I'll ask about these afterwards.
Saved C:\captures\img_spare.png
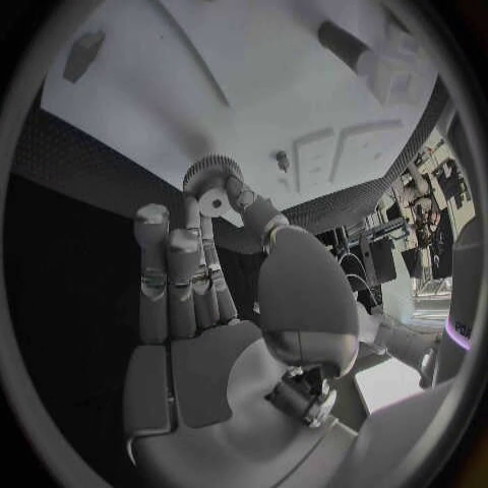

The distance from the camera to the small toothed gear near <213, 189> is 113 mm.
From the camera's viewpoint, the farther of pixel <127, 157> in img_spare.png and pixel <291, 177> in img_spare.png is pixel <291, 177> in img_spare.png.
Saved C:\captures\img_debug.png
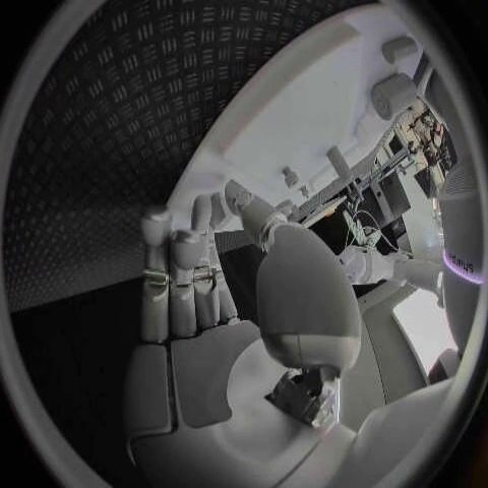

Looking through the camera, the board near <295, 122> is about 75 mm away.
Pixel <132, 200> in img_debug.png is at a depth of 87 mm.
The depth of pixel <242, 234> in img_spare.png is 428 mm.
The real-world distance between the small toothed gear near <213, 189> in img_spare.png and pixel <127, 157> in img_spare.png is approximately 107 mm.
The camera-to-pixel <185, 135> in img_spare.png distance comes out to 112 mm.
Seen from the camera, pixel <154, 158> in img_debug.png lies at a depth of 72 mm.
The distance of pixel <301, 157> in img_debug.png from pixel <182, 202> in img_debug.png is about 120 mm.
